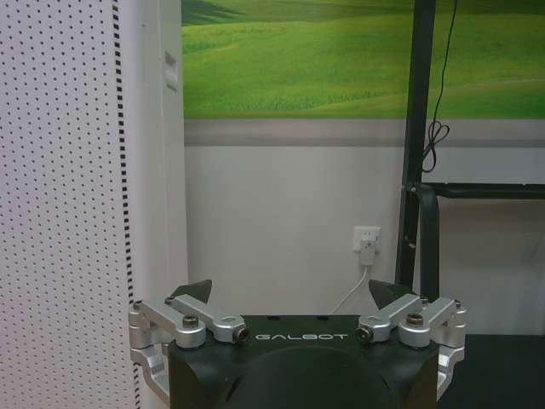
[request] distance camera the point at (x=341, y=163)
A rough figure will do.
[reply] 1056 millimeters
[request] Camera distance of the wall socket at (x=366, y=240)? A rough figure will do.
[reply] 1060 millimeters
[request] Checking: how far is the point at (x=211, y=79) from my camera right now? A rough figure will do.
[reply] 1034 millimeters
[request] What is the distance between the wall socket at (x=366, y=240) and the point at (x=83, y=125), measured point to point? A rough figure will do.
[reply] 827 millimeters
